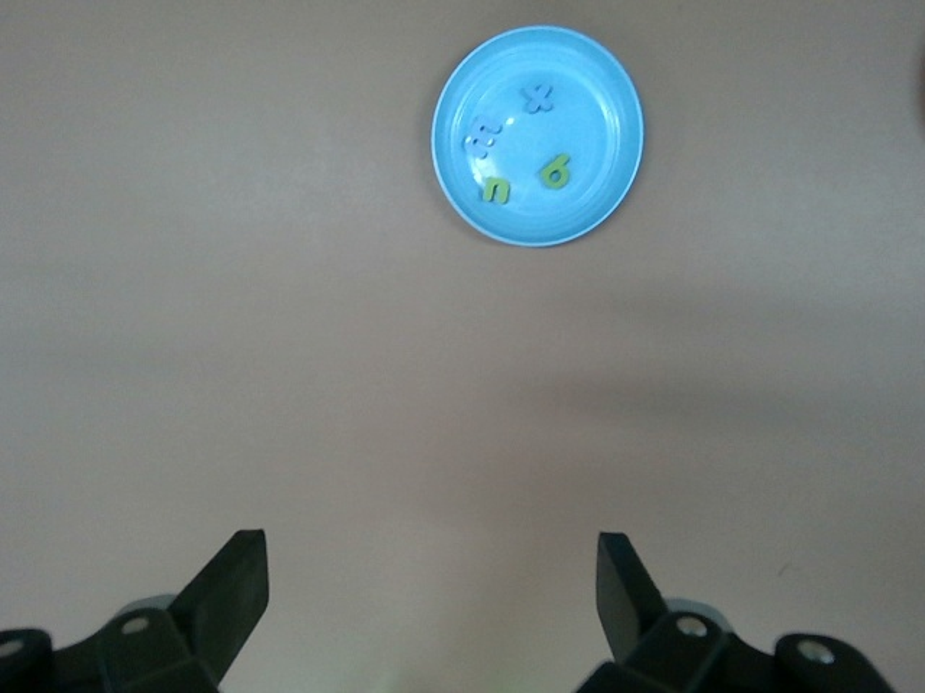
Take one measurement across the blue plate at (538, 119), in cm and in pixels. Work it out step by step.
Actual size ≈ 19.8 cm
Edge pixels: (432, 136), (642, 136)
Size in pixels = 642 - 432 = 210 px
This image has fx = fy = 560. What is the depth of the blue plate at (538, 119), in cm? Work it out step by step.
Depth = focal length · actual size / size in pixels = 560 · 19.8 / 210 = 52.8 cm
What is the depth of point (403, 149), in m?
0.561
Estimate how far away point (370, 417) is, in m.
0.620
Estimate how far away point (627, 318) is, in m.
0.584
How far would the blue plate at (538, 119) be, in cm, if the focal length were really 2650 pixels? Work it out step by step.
Depth = focal length · actual size / size in pixels = 2650 · 19.8 / 210 = 249.9 cm
